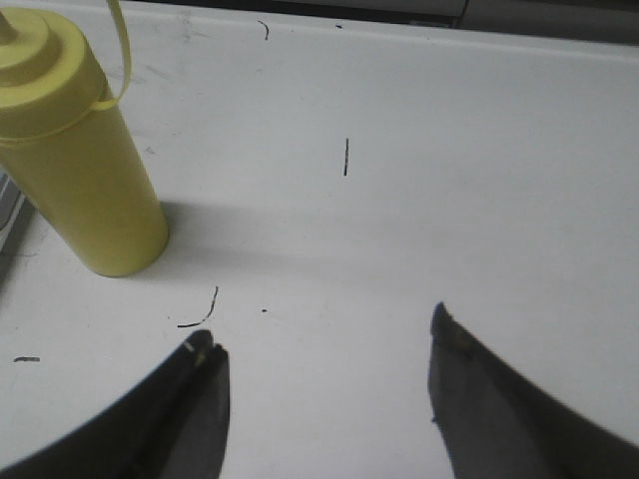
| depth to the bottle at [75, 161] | 9.1 inches |
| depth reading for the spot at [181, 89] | 16.7 inches |
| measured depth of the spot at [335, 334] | 12.8 inches |
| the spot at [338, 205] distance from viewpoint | 14.8 inches |
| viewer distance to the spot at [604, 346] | 13.0 inches |
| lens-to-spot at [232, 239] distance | 14.0 inches |
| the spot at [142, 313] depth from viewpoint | 12.8 inches |
